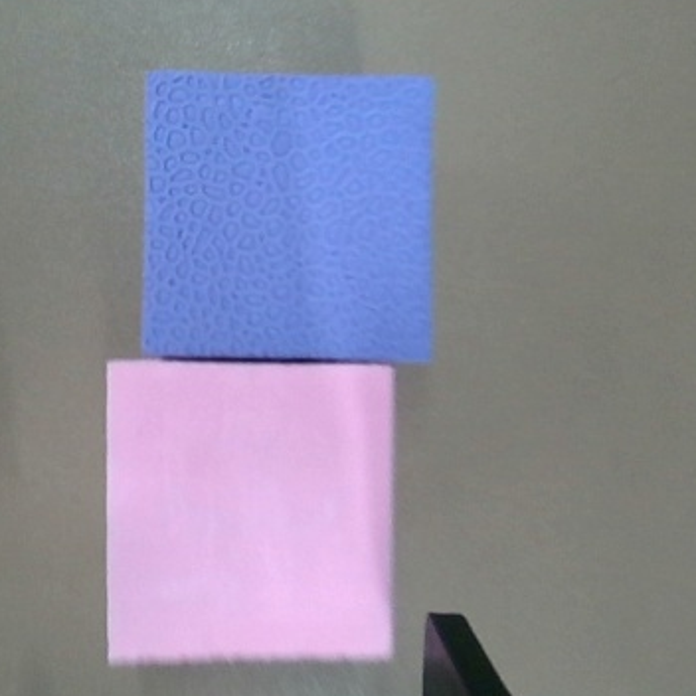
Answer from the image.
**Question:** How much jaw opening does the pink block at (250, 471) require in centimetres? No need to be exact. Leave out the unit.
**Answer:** 6

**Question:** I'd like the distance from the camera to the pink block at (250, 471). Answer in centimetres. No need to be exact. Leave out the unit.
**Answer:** 16

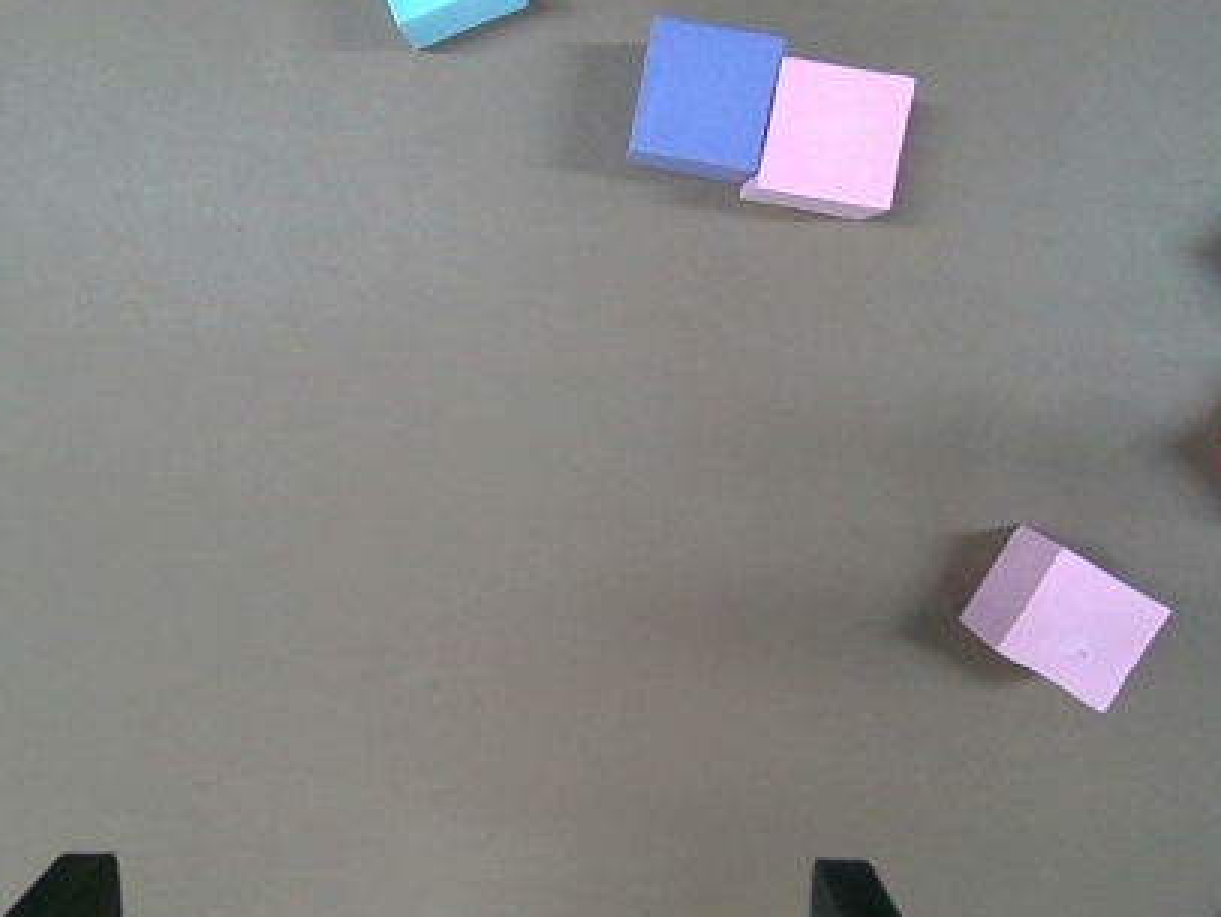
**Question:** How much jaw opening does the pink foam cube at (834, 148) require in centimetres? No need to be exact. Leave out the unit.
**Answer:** 6

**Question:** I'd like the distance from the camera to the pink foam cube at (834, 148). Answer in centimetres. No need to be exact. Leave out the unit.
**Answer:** 53

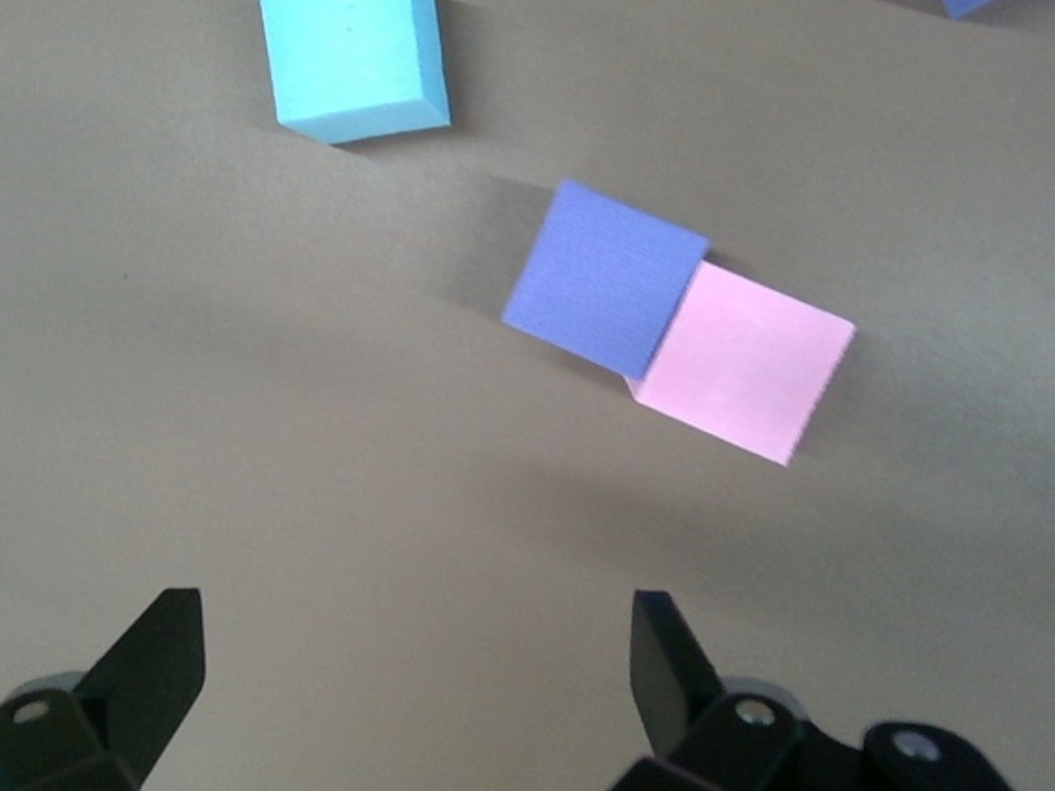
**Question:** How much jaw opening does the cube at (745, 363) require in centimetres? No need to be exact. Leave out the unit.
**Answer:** 6

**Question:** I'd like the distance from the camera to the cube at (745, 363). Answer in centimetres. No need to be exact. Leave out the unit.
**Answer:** 27

